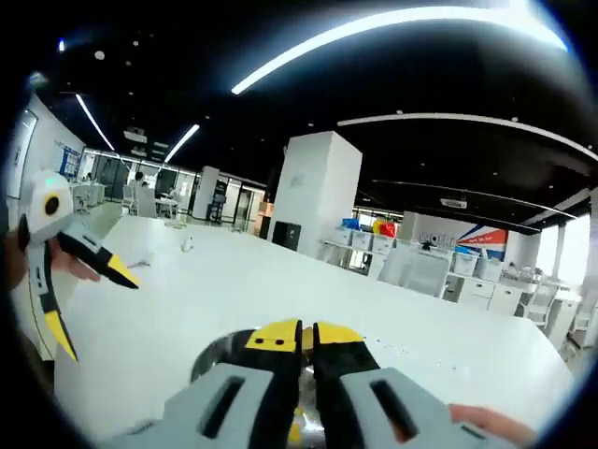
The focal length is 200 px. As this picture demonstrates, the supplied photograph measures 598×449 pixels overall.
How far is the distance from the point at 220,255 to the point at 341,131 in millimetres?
3067

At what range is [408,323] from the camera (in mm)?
479

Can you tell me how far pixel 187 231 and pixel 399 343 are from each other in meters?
1.30

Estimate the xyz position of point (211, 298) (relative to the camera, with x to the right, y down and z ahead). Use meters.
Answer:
(-0.239, 0.181, 0.422)

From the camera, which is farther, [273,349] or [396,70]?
[396,70]

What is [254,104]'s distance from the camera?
2.72 m

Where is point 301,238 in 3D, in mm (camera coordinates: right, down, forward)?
(-104, 204, 3004)

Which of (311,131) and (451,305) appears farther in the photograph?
(311,131)

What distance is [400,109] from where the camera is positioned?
2055mm

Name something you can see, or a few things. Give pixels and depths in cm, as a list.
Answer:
- bowl (216,348): 16.3 cm

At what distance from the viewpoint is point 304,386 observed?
173 millimetres

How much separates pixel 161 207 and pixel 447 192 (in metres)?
8.12

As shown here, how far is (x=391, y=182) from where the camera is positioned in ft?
16.13

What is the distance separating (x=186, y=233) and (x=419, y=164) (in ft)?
13.38

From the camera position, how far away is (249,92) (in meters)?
2.39

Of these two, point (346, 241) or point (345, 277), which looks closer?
point (345, 277)

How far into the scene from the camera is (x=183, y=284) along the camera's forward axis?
0.44 metres

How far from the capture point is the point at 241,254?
3.088ft
